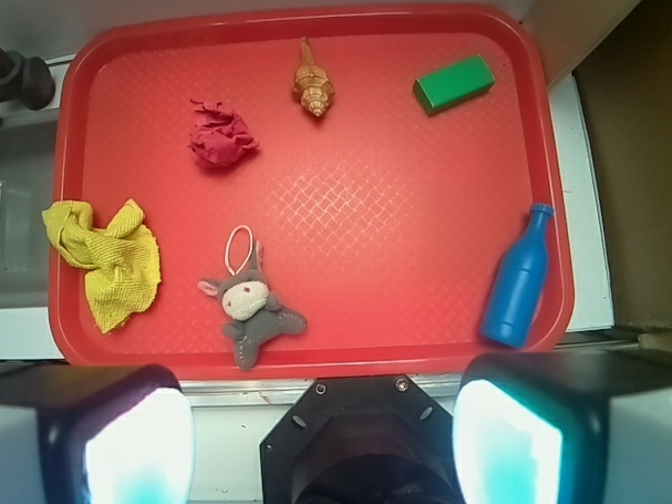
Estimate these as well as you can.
**Question:** Compute the depth of the golden seashell toy @ 313,83 in camera coordinates.
1. 29.1cm
2. 51.5cm
**Answer:** 1

**Question:** How far into the scene is the red tray @ 307,352, counting from the camera?
1. 12.2cm
2. 27.7cm
3. 8.1cm
4. 18.4cm
**Answer:** 2

**Question:** i need the depth for the blue toy bottle @ 518,280
1. 57.0cm
2. 26.7cm
**Answer:** 2

